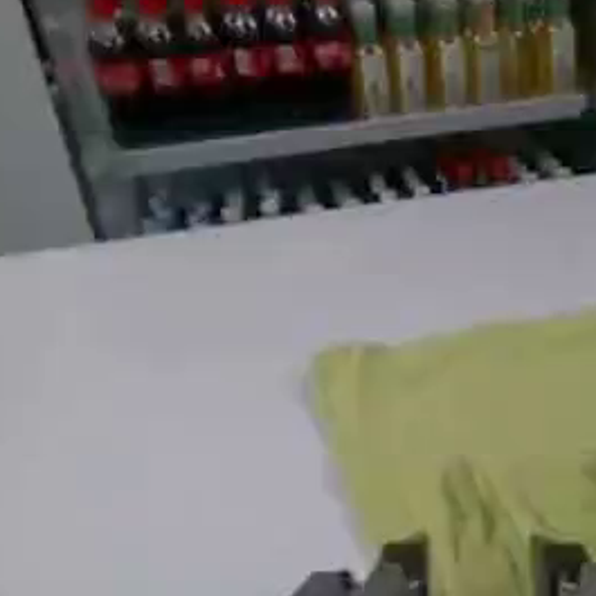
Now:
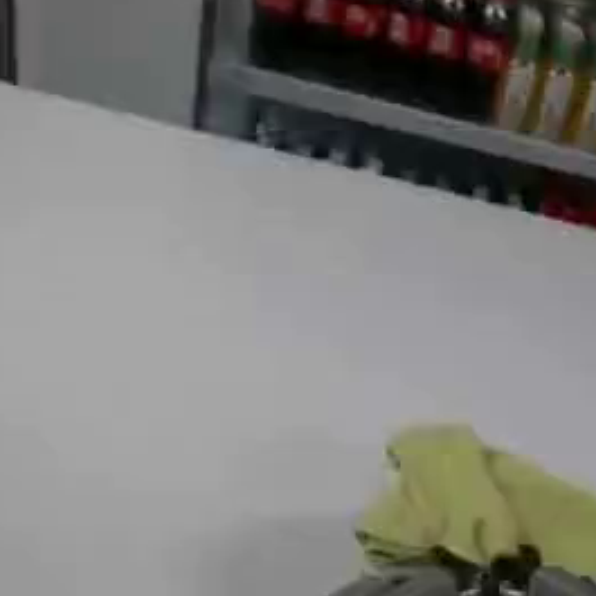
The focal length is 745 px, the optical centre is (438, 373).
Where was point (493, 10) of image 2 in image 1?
[324, 11]
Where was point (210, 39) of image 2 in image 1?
[75, 140]
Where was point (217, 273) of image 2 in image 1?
[185, 362]
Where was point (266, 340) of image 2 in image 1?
[251, 402]
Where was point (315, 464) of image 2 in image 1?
[332, 483]
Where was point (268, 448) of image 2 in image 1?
[290, 486]
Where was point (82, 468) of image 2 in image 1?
[156, 559]
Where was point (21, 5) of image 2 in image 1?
out of view
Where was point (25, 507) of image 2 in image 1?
out of view
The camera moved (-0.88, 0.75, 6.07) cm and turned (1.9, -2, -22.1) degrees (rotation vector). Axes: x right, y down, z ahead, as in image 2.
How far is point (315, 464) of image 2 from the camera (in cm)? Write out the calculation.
Same point in image 1: (332, 483)
Lens distortion: small
Corrected for the turn = (332, 483) rotated by (-1.9, 2, 22.1) degrees = (319, 464)
Shift in x = 319 - 315 = 4 px, too small to triangulate
Depth by eye: about 29.1 cm
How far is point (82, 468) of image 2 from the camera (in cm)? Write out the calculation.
Same point in image 1: (156, 559)
Lens distortion: small
Corrected for the turn = (156, 559) rotated by (-1.9, 2, 22.1) degrees = (130, 468)
Shift in x = 130 - 82 = 48 px
Pixels from centre = 130 - 438 = -308 px
Depth = (focal length * move right - pixels from centre * move ahead) / shift = (745 * (-0.88) - (-308) * 6.07) / 48 = (-655.6 - (-1869.56)) / 48 = 1213.96 / 48 = 25.3 cm
